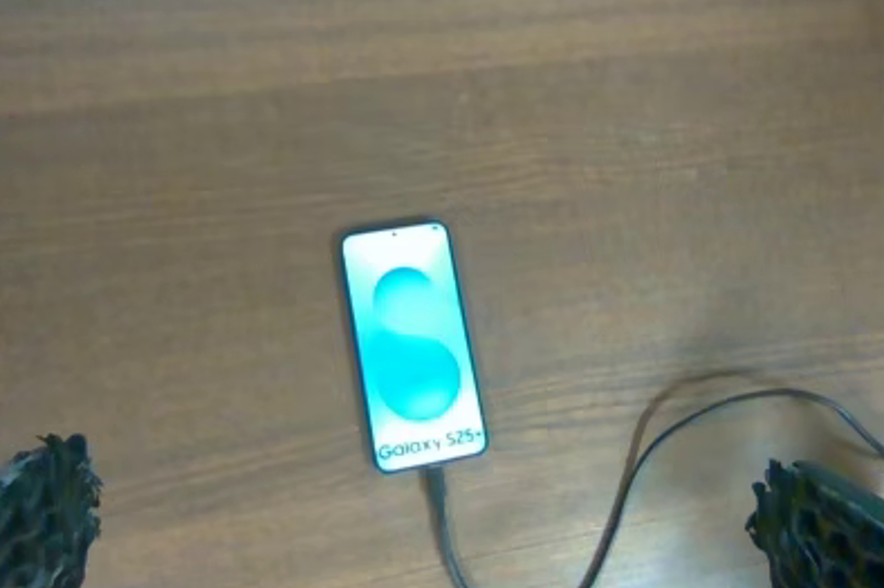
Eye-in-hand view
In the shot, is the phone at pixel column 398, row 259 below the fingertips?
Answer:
no
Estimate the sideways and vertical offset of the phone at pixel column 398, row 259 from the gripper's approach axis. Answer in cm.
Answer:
left by 2.9, then down by 16.0
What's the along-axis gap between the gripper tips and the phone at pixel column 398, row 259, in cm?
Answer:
36.9
